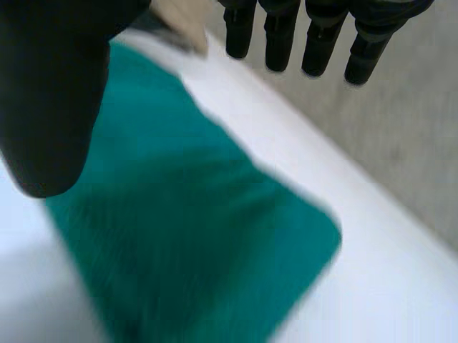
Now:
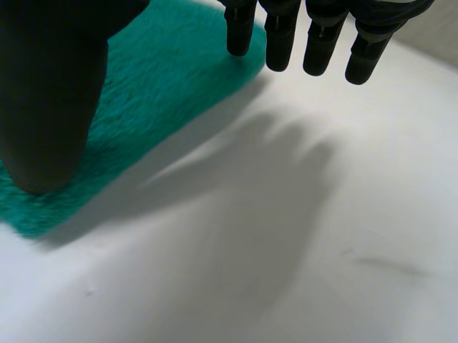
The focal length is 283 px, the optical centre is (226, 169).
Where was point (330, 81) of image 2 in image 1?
[265, 157]
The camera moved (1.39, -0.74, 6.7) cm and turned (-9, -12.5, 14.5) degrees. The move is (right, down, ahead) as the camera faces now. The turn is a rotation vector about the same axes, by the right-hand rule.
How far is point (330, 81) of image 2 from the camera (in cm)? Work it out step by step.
Same point in image 1: (265, 157)
Lens distortion: small
Without the rotation = (265, 157) rotated by (9, 12.5, -14.5) degrees = (321, 92)
Disparity in y = 92 − 81 = 11 px
Pixels from centre = 92 − 169 = -77 px
Depth = (focal length × move down − pixels from centre × move ahead) ÷ disparity = (283 × (-0.74) − (-77) × 6.7) ÷ 11 = (-209.42 − (-515.9)) ÷ 11 = 306.48 ÷ 11 = 27.9 cm
